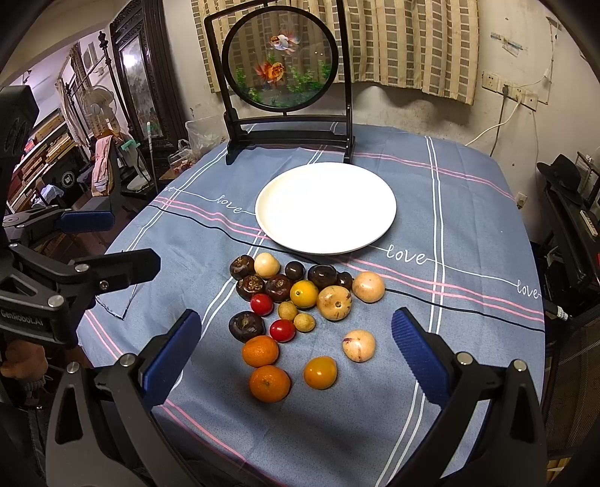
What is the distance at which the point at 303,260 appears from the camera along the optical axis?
0.37 meters

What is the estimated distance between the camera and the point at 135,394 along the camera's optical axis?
0.152ft

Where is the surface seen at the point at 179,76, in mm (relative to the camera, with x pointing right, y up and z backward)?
(-860, 1222, -1180)

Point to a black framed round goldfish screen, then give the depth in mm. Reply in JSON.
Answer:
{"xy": [279, 59], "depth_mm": 424}

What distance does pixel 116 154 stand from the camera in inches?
56.76

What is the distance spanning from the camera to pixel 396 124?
101.2 cm

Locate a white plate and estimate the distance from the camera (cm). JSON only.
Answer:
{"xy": [269, 209], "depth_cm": 44.0}

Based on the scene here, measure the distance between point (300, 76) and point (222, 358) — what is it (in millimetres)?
599

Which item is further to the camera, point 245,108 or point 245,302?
point 245,108

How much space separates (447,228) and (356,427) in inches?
13.87

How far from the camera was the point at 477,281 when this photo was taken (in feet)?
0.91

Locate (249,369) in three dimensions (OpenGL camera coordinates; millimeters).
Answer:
(-61, -160, -260)

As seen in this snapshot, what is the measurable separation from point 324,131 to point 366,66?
646mm

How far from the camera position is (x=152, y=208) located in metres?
0.52

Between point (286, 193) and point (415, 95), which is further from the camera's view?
point (415, 95)

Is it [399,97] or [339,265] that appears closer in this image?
[339,265]

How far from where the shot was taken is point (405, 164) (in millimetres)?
490

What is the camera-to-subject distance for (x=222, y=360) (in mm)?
270

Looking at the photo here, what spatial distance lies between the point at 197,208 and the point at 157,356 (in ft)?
1.57
